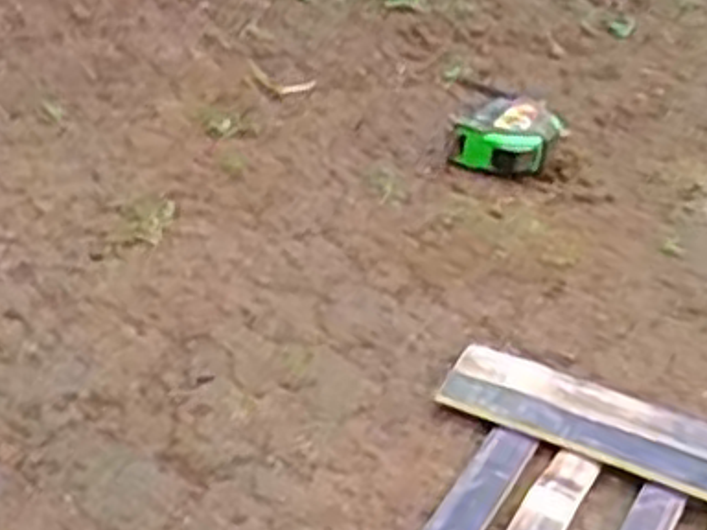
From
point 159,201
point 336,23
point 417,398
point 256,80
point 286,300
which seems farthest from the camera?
point 336,23

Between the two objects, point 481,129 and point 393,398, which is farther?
point 481,129

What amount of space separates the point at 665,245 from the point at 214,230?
12.46 inches

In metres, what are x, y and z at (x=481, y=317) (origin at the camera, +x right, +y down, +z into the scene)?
(0.081, 0.033, 0.718)

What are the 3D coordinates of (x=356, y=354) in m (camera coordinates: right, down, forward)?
(0.002, 0.053, 0.680)

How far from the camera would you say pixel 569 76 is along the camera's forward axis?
1.044 metres

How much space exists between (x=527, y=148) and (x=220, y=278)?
26.2 cm

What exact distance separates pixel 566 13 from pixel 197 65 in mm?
418

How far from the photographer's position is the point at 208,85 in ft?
3.231

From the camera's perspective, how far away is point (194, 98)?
96.3cm

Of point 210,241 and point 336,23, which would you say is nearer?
point 210,241

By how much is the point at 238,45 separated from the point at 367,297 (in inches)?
16.26

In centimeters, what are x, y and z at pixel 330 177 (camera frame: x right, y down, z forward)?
(-1.7, -6.5, 85.4)

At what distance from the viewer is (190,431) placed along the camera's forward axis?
0.619 meters

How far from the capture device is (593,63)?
106.5cm

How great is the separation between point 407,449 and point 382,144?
353 millimetres

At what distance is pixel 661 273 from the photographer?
0.773 meters

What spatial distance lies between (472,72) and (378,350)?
0.413 metres

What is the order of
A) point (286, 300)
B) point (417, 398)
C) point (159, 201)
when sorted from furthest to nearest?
point (159, 201) → point (286, 300) → point (417, 398)

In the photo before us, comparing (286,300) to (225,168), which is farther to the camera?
(225,168)

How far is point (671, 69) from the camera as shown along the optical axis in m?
1.043

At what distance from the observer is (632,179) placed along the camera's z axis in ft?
2.877

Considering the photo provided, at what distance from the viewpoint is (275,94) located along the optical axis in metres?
0.973
